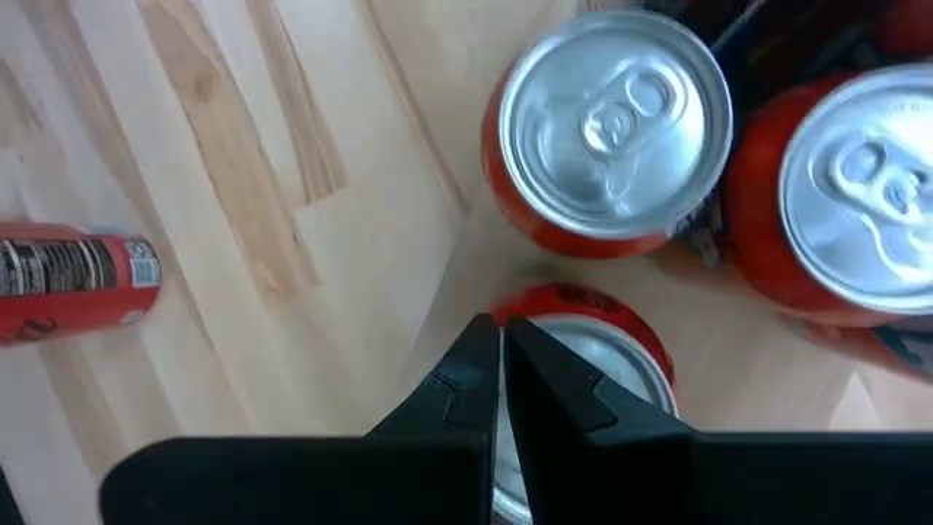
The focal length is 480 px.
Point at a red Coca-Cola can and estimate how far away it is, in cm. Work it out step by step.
Position in the image: (821, 232)
Edge pixels: (812, 85), (812, 320)
Span in the image = 320 - 85 = 235 px
Actual span ≈ 5.8 cm
Depth = focal length · actual span / span in the image = 480 · 5.8 / 235 = 11.8 cm
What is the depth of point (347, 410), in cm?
29.9
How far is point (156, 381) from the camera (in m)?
0.32
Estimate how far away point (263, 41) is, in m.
0.30
